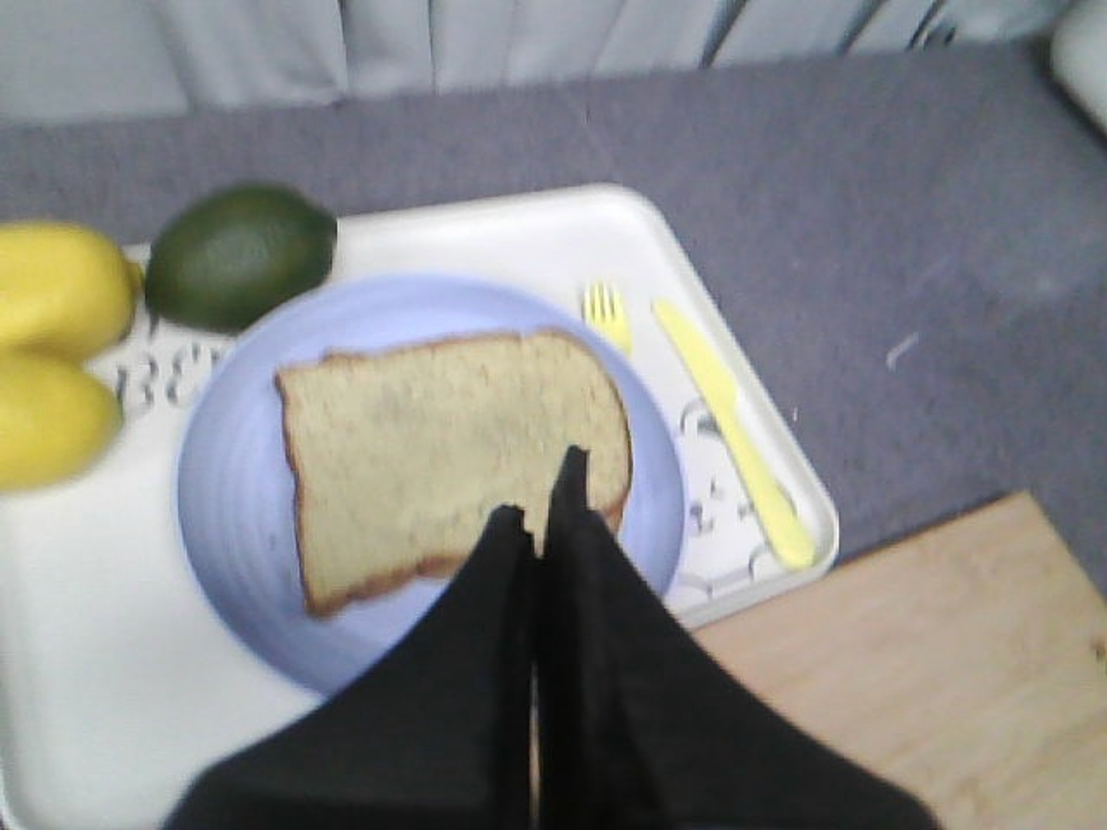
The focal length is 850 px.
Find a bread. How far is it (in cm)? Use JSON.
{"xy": [412, 440], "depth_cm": 35.2}
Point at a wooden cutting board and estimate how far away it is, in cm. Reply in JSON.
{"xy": [943, 657], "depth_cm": 41.8}
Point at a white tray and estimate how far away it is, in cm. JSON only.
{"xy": [128, 687], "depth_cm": 32.8}
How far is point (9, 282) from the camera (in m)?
0.337
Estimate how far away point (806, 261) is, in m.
0.558
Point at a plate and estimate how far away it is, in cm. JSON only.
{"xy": [236, 514], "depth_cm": 36.9}
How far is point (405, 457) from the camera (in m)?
0.348
